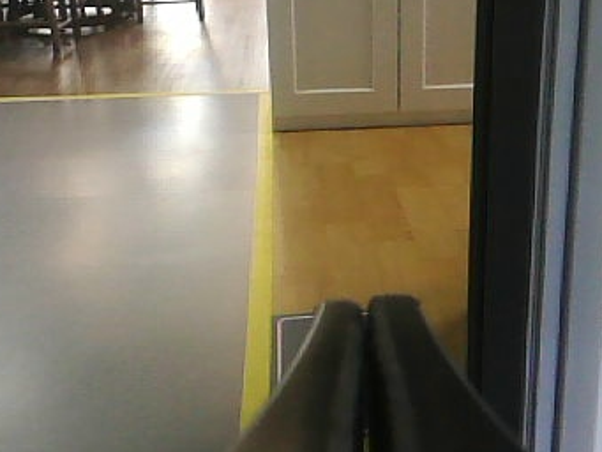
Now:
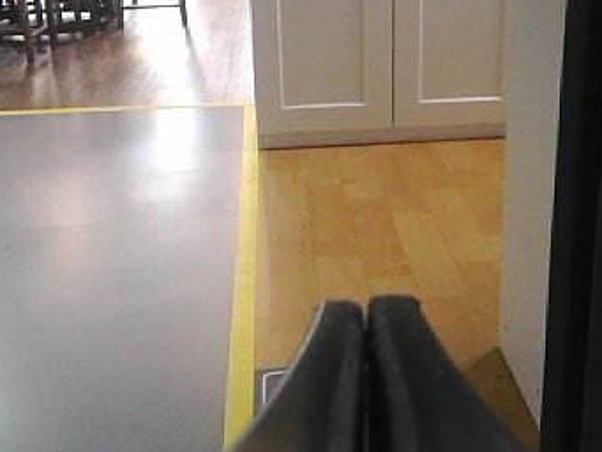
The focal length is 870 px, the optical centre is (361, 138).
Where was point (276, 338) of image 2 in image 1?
[289, 291]
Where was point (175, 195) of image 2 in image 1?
[195, 171]
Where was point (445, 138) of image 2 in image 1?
[448, 122]
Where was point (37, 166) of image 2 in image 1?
[67, 146]
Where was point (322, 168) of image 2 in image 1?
[331, 148]
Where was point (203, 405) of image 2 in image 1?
[225, 344]
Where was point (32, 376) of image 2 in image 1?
[72, 321]
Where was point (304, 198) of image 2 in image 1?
[315, 174]
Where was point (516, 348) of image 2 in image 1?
hidden
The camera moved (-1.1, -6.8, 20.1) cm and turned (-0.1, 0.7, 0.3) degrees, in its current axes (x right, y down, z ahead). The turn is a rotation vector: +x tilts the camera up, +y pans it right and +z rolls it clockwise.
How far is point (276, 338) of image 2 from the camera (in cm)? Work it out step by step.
Match in image 1: (289, 291)
Lens distortion: small
Corrected for the turn = (289, 291) rotated by (0.1, -0.7, -0.3) degrees = (279, 290)
Disparity in y = 290 - 338 = -48 px
Pixels from centre = 290 - 138 = 152 px
Depth = (focal length × move down - pixels from centre × move ahead) / disparity = (870 × (-6.8) - 152 × 20.1) / (-48) = (-5916 - 3055.2) / (-48) = -8971.2 / (-48) = 186.9 cm
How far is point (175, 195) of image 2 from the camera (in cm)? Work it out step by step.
Match in image 1: (195, 171)
Lens distortion: small
Corrected for the turn = (195, 171) rotated by (0.1, -0.7, -0.3) degrees = (184, 170)
Disparity in y = 170 - 195 = -25 px
Pixels from centre = 170 - 138 = 32 px
Depth = (focal length × move down - pixels from centre × move ahead) / disparity = (870 × (-6.8) - 32 × 20.1) / (-25) = (-5916 - 643.2) / (-25) = -6559.2 / (-25) = 262.4 cm
